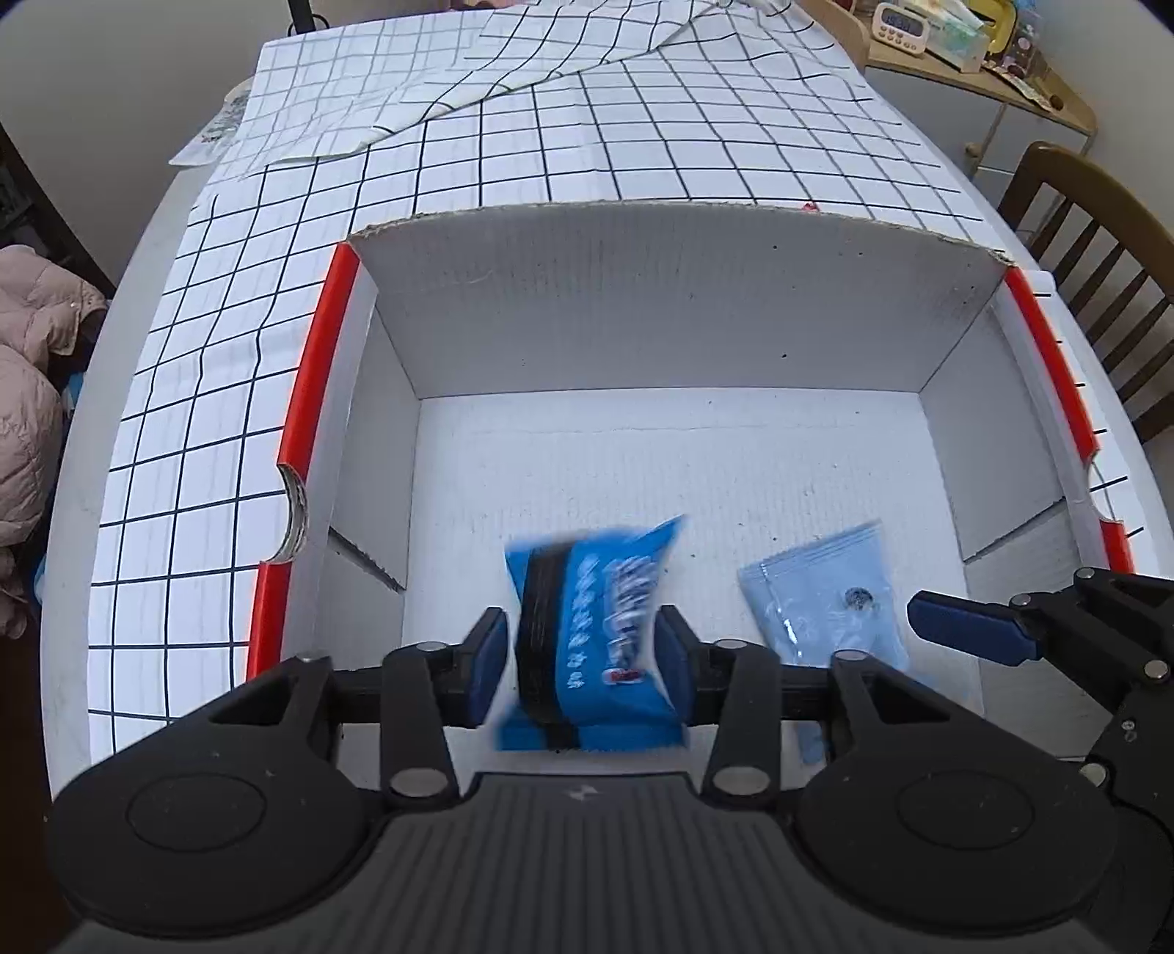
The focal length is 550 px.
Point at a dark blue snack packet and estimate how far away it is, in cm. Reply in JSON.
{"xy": [613, 710], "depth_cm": 19.5}
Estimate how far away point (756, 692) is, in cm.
8.4
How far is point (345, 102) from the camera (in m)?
0.420
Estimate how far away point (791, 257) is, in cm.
19.2
